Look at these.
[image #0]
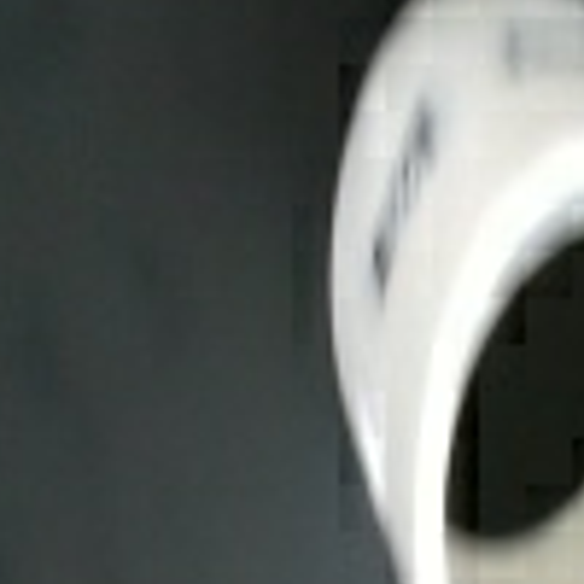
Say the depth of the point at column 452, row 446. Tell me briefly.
It's about 0.246 metres away.
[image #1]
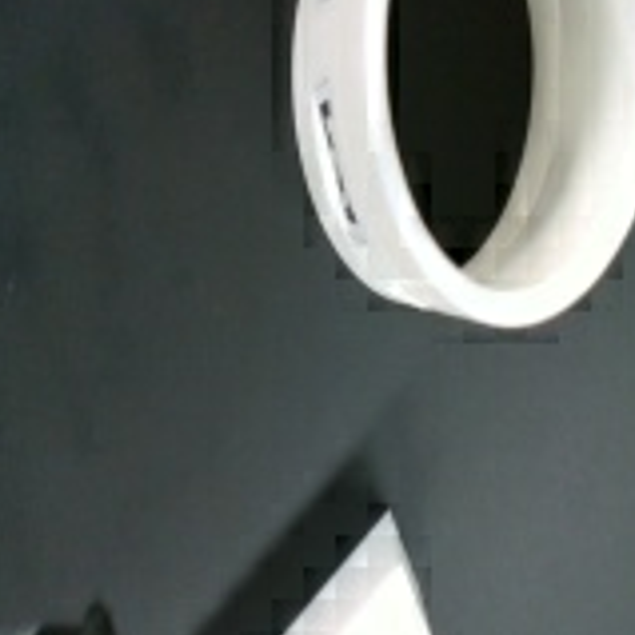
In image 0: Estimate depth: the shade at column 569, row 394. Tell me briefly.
The camera is 0.244 metres from the shade at column 569, row 394.
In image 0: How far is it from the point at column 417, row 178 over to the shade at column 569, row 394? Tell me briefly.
Around 0.079 metres.
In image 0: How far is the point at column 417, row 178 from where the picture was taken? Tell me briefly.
Its depth is about 0.189 metres.
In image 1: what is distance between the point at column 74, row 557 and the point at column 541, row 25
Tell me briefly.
They're about 0.194 metres apart.
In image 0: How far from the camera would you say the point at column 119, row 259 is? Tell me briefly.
Depth: 0.245 metres.
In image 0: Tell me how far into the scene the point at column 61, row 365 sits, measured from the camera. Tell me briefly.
I'd estimate 0.249 metres.
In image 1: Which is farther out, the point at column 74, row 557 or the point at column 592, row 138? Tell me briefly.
Looks like the point at column 74, row 557.
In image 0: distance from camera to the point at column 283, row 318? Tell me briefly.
Approximately 0.245 metres.
